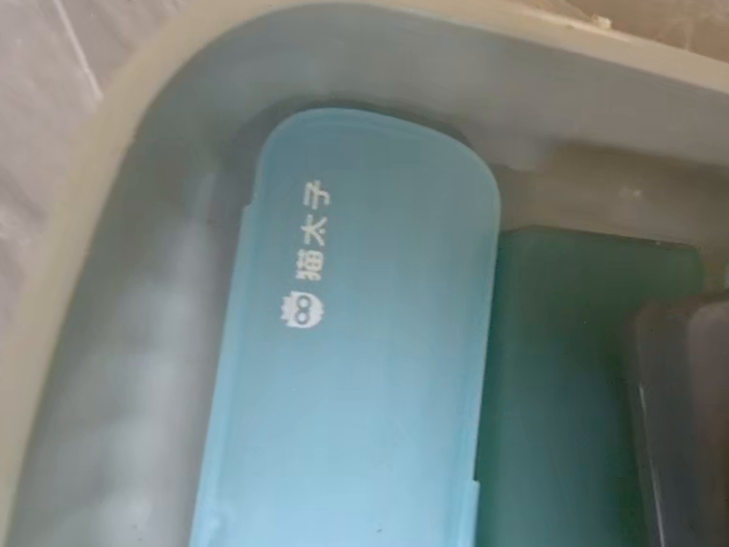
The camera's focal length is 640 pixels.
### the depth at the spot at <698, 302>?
15.0 cm

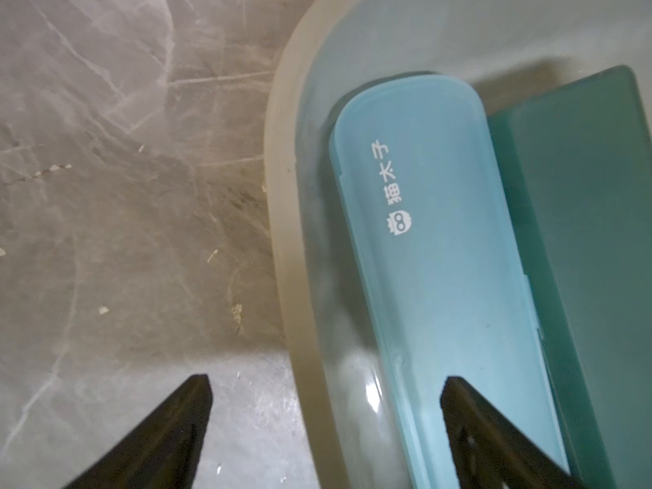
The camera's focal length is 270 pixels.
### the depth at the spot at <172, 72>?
12.8 cm

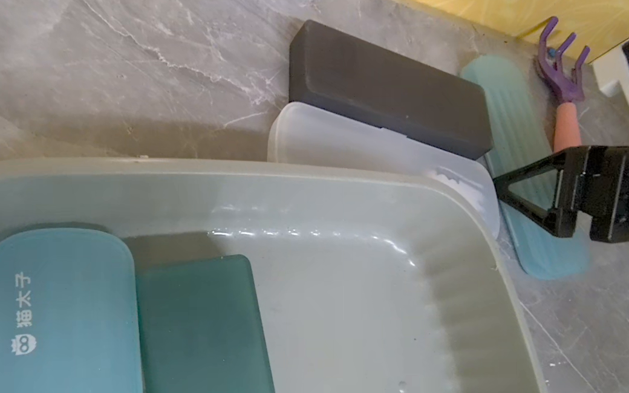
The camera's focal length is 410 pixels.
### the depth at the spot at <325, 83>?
34.2 cm

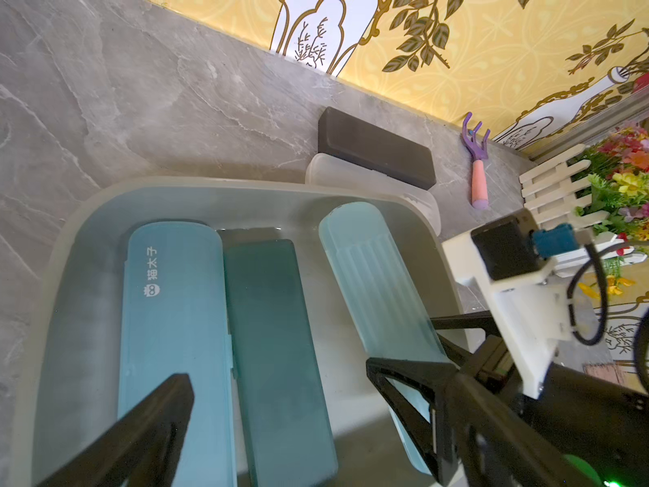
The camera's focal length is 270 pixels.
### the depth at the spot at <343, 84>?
44.8 cm

